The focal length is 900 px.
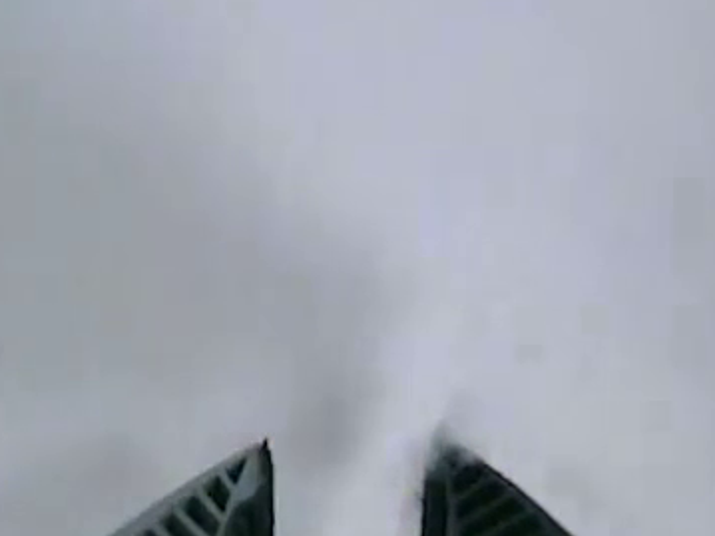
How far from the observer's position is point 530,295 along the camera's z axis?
14.8cm

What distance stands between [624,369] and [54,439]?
0.305 ft

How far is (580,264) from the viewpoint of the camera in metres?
0.149

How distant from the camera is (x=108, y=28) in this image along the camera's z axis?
144mm

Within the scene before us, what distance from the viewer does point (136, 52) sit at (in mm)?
144

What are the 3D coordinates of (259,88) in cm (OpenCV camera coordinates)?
(-1.6, -2.9, 14.5)

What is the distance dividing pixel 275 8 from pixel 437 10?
26mm

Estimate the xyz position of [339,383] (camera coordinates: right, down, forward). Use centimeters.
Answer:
(-0.3, 1.9, 14.5)

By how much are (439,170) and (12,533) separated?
3.53 inches

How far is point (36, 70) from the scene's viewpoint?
0.143 m

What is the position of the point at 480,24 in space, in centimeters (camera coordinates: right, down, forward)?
(2.0, -3.9, 14.8)

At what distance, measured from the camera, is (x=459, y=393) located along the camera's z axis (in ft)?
0.480

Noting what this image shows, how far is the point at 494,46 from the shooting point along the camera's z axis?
148 millimetres

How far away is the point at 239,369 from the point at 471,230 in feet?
0.144

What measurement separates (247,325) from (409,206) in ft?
0.107

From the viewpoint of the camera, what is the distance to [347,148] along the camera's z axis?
14.6cm

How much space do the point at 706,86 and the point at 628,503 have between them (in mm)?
69

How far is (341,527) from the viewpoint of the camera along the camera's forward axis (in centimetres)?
14.4
